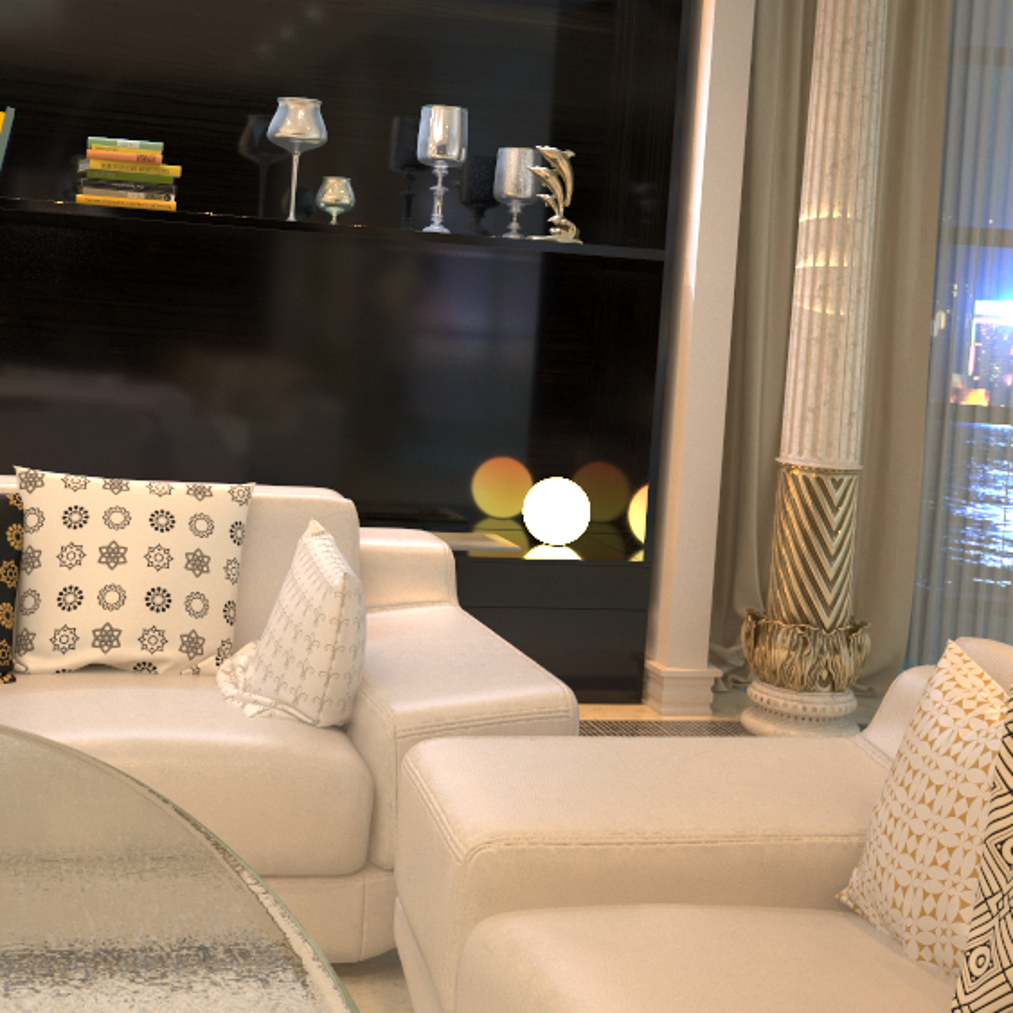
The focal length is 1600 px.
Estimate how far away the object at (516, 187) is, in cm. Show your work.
Edges: (516, 146), (516, 238)
True size ≈ 29.7 cm
Size in pixels = 238 - 146 = 92 px
Distance from the camera = focal length × true size / size in pixels = 1600 × 29.7 / 92 = 516.5 cm
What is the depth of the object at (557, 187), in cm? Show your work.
Edges: (552, 146), (557, 241)
True size ≈ 29.5 cm
Size in pixels = √((557 - 552)² + (241 - 146)²) = 95 px
Distance from the camera = focal length × true size / size in pixels = 1600 × 29.5 / 95 = 496.8 cm
